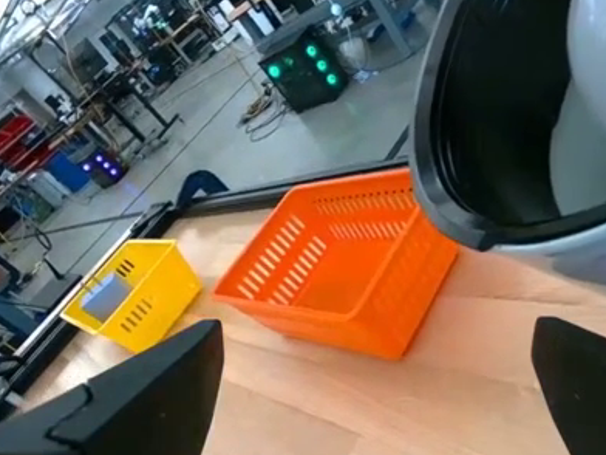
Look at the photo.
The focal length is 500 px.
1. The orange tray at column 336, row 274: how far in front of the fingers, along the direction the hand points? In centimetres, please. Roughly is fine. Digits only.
25
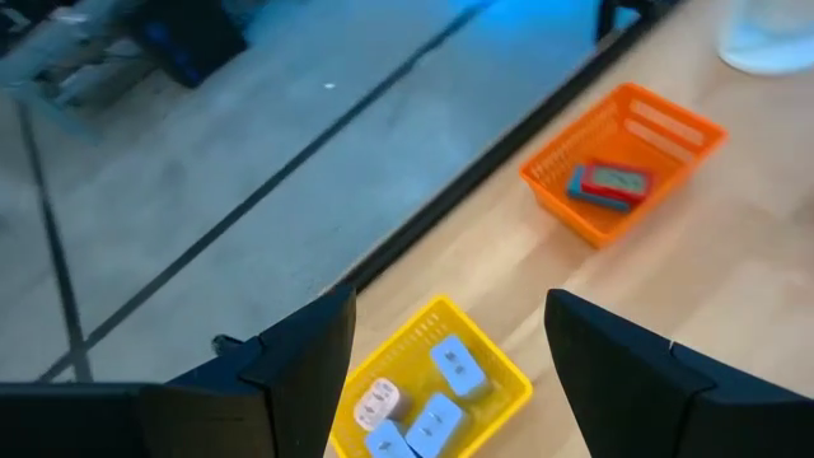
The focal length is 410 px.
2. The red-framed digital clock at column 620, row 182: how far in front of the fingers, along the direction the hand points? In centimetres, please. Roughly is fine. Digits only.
29
